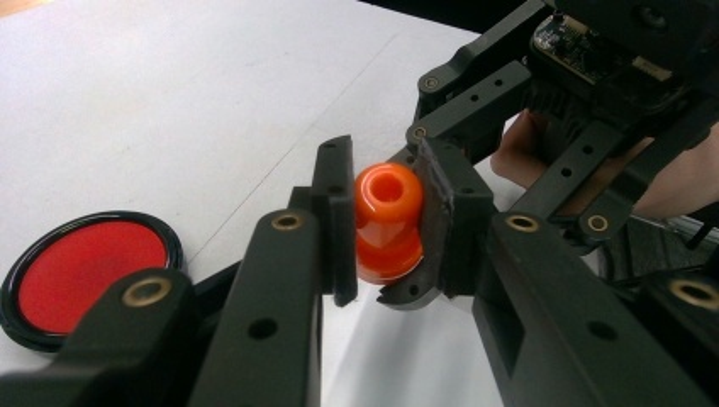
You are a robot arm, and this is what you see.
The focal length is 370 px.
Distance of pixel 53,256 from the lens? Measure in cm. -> Roughly 16 cm.
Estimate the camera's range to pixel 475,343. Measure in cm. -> Looks like 17 cm.
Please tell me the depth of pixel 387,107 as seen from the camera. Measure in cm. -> It's 29 cm away.
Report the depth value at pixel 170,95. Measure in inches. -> I'd say 11 in.
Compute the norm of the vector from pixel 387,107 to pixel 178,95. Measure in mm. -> Close to 157 mm.
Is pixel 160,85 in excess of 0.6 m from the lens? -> no
